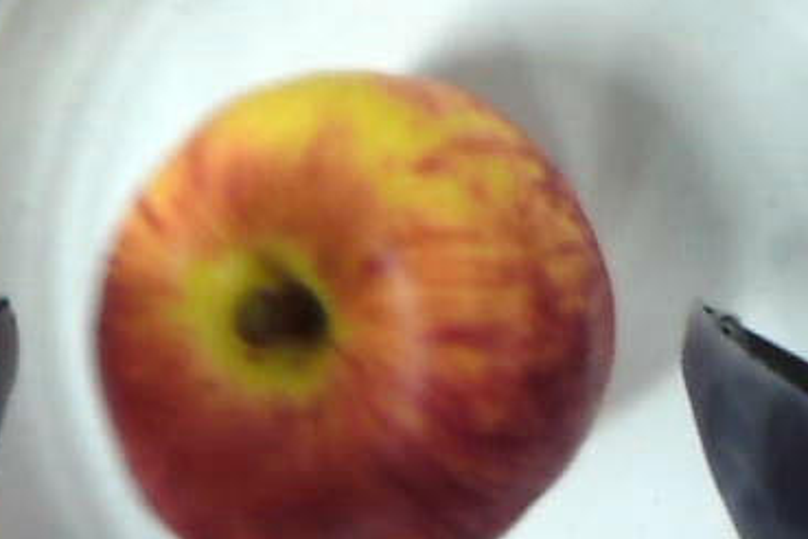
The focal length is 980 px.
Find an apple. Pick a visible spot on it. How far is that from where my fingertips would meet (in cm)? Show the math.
Where the fingertips would meet: pixel (369, 325), depth ≈ 13.4 cm
Apple: pixel (355, 334), depth ≈ 11.8 cm
Ahead = object depth - fingertip depth = 11.8 - 13.4 = -1.6 cm
Right of the fingertips ≈ -0.2 cm
Down from the fingertips ≈ -0.2 cm
Distance = √(ahead² + right² + down²) = √((-1.6)² + (-0.2)² + (-0.2)²) = 1.6 cm
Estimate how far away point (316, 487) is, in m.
0.118
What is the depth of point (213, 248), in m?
0.126
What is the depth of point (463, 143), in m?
0.125
